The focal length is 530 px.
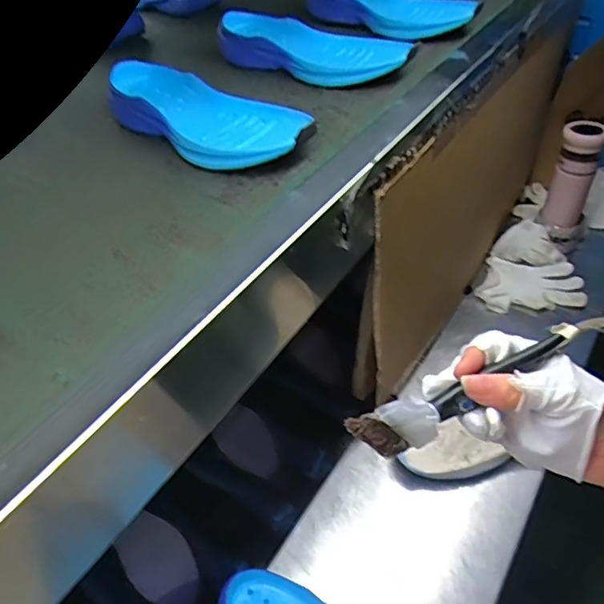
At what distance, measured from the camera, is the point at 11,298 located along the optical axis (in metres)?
0.376

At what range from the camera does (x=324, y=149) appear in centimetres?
49.4

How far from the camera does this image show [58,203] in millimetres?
483

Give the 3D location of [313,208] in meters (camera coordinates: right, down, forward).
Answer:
(0.009, -0.076, 0.429)

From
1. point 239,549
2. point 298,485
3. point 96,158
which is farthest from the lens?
point 298,485

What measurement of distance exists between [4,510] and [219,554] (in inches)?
19.54

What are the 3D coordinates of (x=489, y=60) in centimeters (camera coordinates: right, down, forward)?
(22.9, -29.4, 64.1)

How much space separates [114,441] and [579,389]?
52.6cm

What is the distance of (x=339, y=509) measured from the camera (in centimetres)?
67.4

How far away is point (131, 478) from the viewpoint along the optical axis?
644mm

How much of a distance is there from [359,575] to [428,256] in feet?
1.744

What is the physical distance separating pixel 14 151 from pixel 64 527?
408 millimetres

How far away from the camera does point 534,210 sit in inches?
44.37

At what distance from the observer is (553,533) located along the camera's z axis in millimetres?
479

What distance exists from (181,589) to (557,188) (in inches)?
36.66

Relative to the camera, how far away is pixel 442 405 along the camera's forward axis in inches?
12.71

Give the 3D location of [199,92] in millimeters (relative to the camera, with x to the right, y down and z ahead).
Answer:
(-108, -221, 555)

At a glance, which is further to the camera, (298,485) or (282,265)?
(282,265)

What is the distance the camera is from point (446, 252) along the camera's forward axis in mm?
941

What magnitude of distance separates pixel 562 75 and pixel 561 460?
3.053ft

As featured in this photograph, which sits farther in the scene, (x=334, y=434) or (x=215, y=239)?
(x=334, y=434)

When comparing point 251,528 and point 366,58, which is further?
point 251,528

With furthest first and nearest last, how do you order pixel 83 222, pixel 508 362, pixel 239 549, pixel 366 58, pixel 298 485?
pixel 298 485, pixel 239 549, pixel 366 58, pixel 83 222, pixel 508 362
